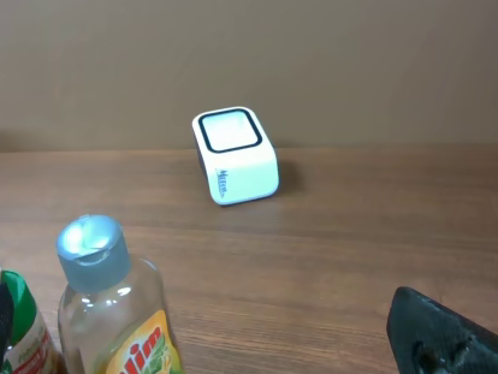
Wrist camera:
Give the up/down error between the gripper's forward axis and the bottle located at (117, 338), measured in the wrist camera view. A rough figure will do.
That's 8 cm down, gripper frame.
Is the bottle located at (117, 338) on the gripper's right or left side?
Looks like left.
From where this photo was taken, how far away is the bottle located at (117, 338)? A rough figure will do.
19 cm or so.
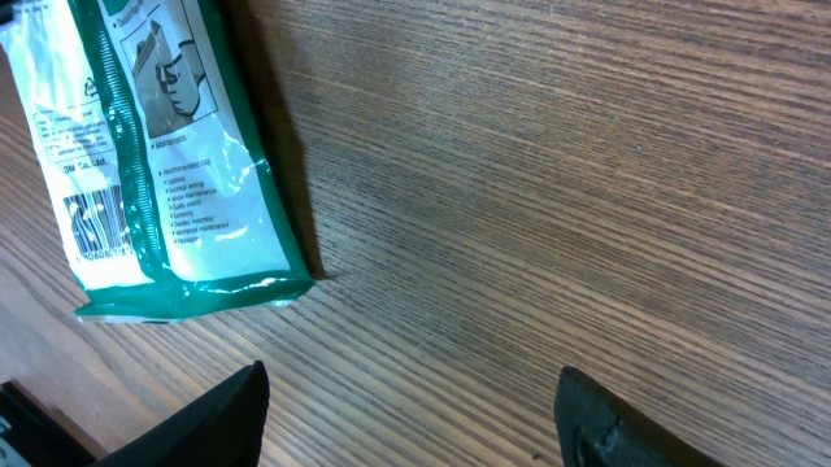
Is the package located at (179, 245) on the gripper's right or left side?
Looks like left.
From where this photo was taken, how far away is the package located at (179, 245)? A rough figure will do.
17 cm or so.
